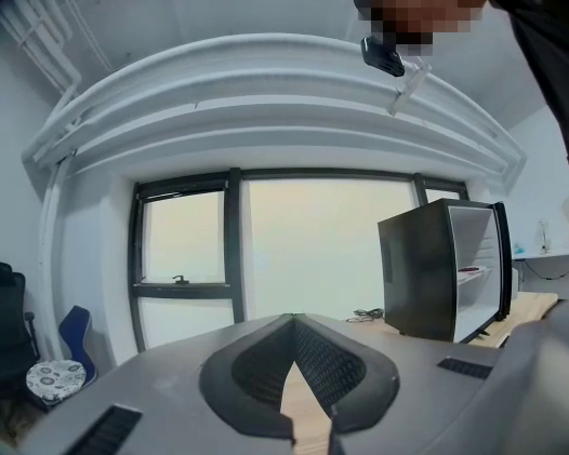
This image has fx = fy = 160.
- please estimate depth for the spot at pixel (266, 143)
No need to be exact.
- 96 centimetres from the camera.
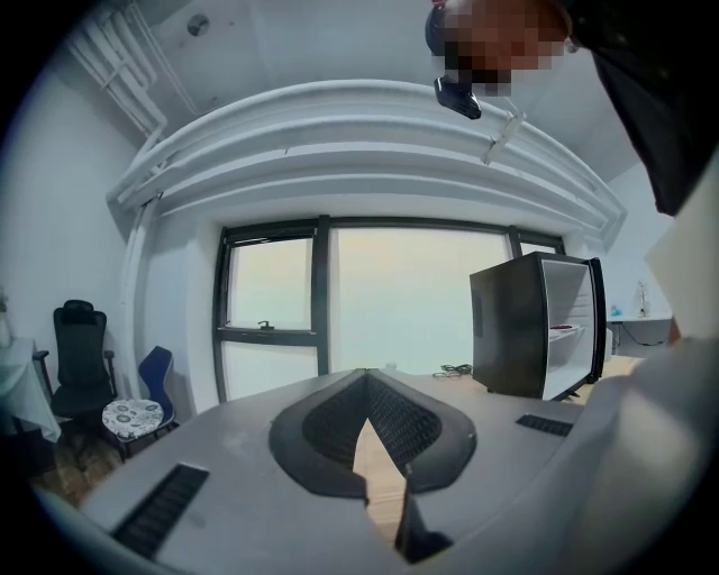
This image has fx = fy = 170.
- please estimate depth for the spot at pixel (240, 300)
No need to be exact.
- 117 centimetres from the camera.
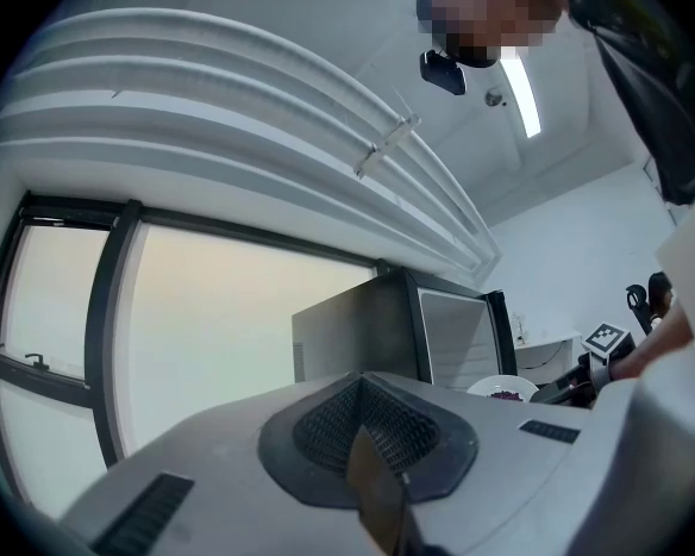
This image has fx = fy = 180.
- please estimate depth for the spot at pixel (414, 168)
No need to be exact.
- 91 centimetres from the camera.
